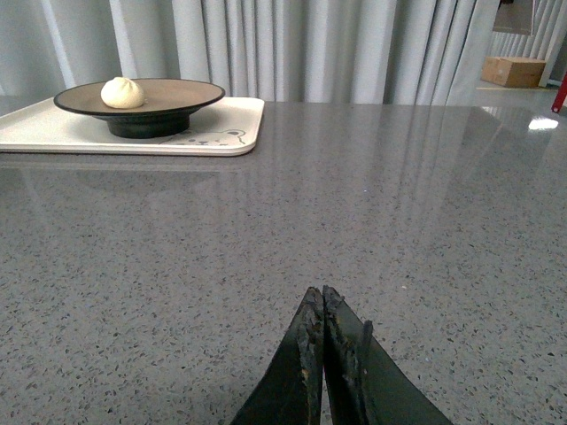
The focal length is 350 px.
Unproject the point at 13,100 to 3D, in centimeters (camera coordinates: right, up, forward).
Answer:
(-53.3, 23.0, 68.9)

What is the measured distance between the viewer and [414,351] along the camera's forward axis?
0.619 ft

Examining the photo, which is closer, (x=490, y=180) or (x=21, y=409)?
(x=21, y=409)

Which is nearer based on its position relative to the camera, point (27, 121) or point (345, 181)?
point (345, 181)

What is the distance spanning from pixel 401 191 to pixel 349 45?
43.3 cm

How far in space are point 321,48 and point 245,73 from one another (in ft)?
0.486

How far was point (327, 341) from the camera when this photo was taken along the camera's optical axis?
0.267 ft

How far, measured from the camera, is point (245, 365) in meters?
0.179

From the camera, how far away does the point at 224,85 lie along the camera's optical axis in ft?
2.239

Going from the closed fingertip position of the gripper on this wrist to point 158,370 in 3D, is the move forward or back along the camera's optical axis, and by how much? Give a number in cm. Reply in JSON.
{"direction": "forward", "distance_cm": 7.5}

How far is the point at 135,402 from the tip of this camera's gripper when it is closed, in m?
0.116

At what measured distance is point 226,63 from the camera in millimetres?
661

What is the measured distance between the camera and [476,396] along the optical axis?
16.7 centimetres

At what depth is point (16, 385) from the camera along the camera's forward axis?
0.168m

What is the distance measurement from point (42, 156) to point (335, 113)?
45.0 cm

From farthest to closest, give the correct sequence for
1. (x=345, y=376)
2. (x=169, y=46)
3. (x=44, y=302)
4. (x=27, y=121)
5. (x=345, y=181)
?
(x=169, y=46), (x=27, y=121), (x=345, y=181), (x=44, y=302), (x=345, y=376)

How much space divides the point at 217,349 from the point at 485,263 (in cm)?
20.0

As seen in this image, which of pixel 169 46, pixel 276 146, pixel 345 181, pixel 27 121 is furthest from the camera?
pixel 169 46

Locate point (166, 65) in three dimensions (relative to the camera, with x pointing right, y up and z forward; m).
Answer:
(-0.232, 0.299, 0.691)

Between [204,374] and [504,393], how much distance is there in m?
0.146

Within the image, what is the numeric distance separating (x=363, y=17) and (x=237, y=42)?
0.232 meters

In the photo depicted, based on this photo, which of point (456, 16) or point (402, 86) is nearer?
point (456, 16)

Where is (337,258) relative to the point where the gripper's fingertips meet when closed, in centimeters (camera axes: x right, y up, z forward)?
(3.1, -0.8, 15.8)

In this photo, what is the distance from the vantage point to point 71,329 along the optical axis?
0.197m

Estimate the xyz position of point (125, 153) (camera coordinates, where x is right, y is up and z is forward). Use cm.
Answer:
(-19.5, 7.8, 43.1)

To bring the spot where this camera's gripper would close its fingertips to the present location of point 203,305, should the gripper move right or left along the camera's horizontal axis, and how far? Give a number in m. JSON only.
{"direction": "left", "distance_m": 0.057}

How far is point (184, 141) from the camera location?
475 mm
